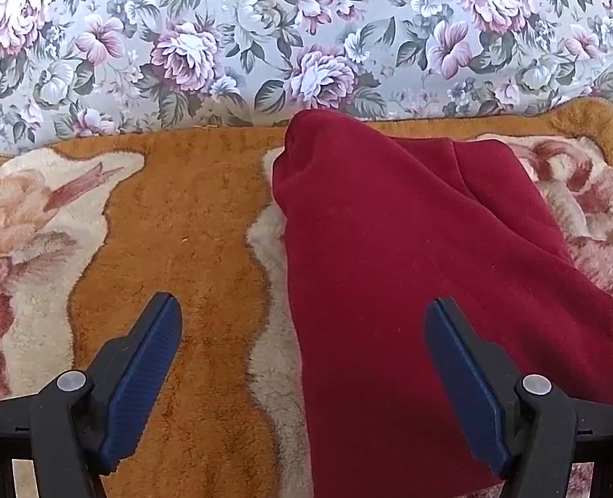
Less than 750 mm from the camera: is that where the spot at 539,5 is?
yes
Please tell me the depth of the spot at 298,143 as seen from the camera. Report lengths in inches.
Somewhere near 11.6 in.
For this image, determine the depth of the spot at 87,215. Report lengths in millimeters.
Its depth is about 345 mm.
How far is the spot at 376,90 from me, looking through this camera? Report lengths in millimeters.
440 mm, roughly.
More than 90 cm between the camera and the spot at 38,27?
no
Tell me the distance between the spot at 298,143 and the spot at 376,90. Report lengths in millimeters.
I get 198 mm.
